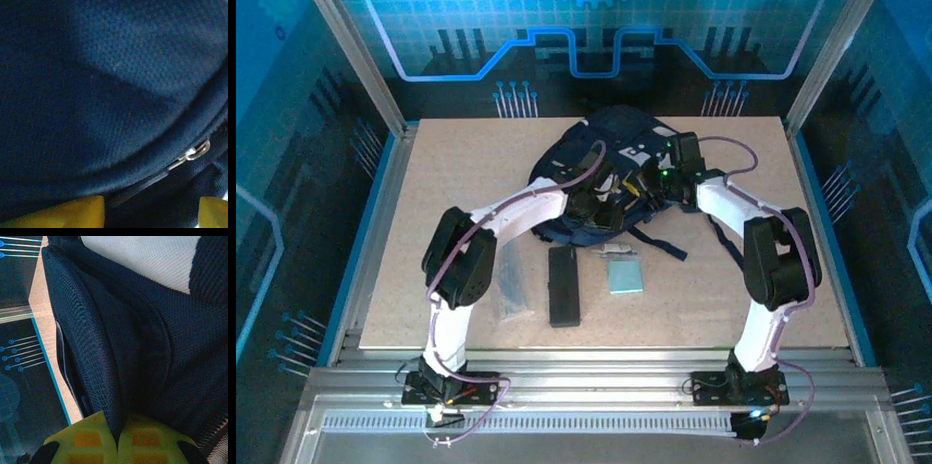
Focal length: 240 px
Query: To line the hand up with the dark fabric at column 74, row 65, how far left or right, and how far up or down?
[A] right: 24 mm, then up: 54 mm [B] left: 24 mm, then up: 54 mm [C] right: 24 mm, then down: 54 mm [D] left: 24 mm, then down: 54 mm
Result: [B]
Query: How far ahead of your fingertips is the dark fabric at column 74, row 65, counting only the way the gripper faces? A rough figure will do.
Result: 5 mm
